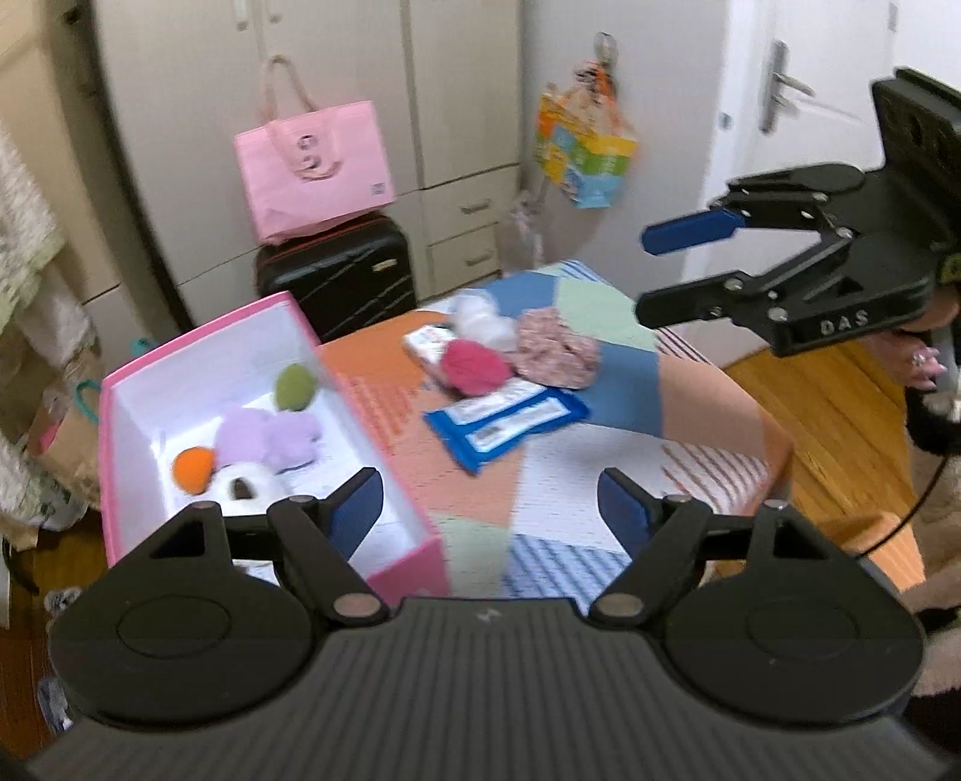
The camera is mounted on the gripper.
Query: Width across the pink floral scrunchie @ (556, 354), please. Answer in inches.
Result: 3.5
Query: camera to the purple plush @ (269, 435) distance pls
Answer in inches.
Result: 14.2
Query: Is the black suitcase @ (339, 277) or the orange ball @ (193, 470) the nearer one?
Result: orange ball
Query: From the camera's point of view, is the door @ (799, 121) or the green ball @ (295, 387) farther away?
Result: door
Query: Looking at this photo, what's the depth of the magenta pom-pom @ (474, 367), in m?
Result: 0.401
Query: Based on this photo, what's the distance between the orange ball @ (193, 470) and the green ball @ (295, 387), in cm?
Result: 13.0
